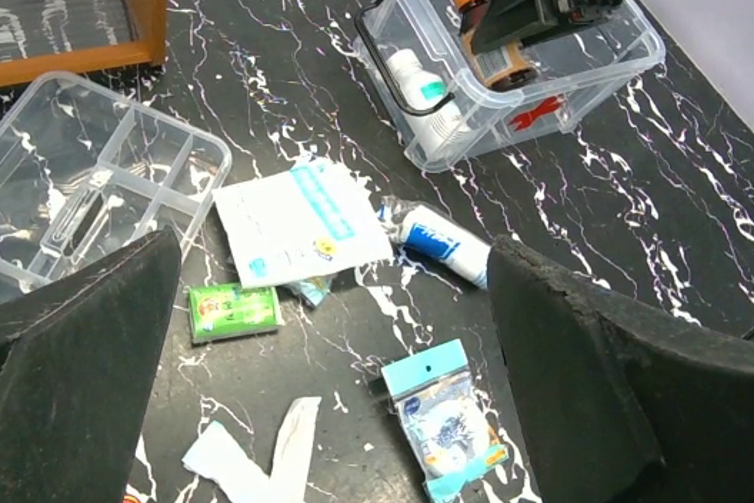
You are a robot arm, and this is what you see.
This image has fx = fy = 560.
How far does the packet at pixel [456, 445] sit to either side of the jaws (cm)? 8.2 centimetres right
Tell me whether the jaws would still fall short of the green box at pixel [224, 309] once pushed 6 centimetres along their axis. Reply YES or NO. YES
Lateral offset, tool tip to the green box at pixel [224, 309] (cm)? 7.4 centimetres left
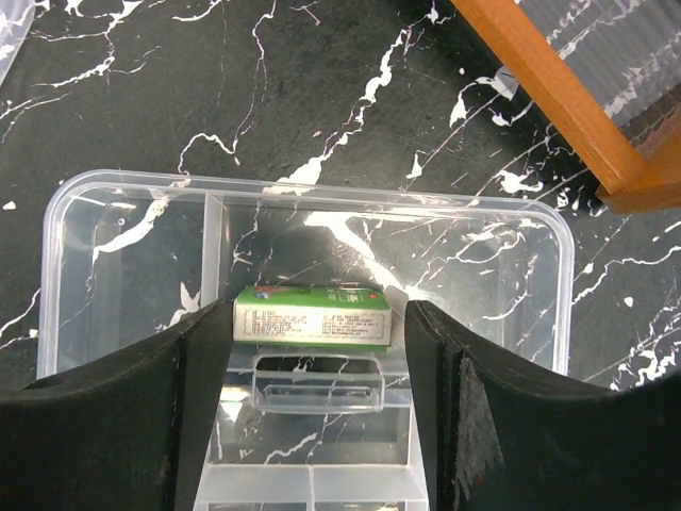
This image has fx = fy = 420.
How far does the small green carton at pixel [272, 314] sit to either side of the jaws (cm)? 1.5 centimetres left
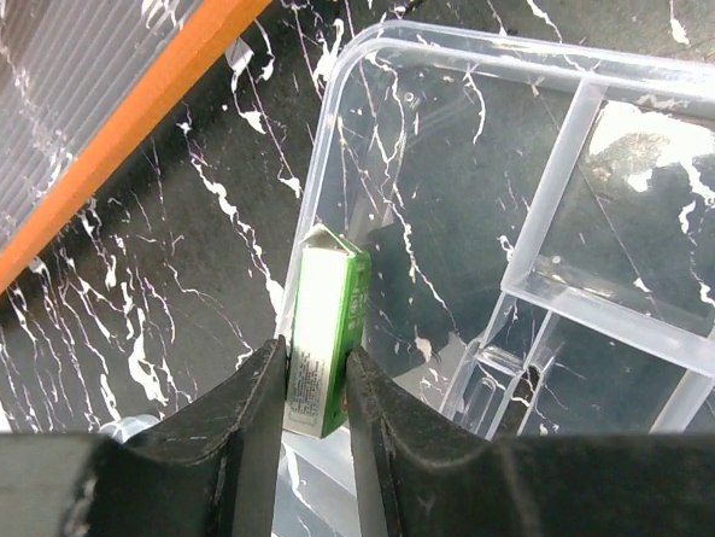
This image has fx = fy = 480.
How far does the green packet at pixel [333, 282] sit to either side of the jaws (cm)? 0.6 centimetres right
